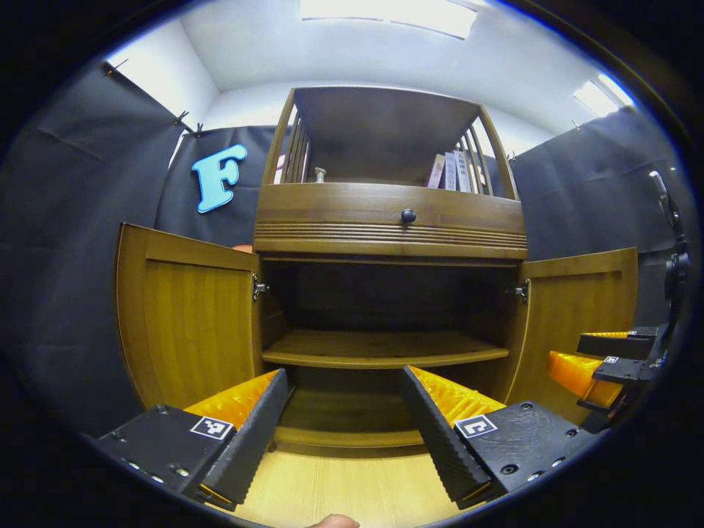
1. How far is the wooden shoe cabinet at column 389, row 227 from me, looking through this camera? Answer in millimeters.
Approximately 382 millimeters
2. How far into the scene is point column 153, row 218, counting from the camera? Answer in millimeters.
Approximately 641 millimeters
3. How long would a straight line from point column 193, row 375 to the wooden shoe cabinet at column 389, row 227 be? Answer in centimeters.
Approximately 38.5 centimeters
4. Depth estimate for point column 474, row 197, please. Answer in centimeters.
Approximately 39.1 centimeters
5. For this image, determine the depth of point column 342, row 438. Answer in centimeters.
Approximately 39.0 centimeters
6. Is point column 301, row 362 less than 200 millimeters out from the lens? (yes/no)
No
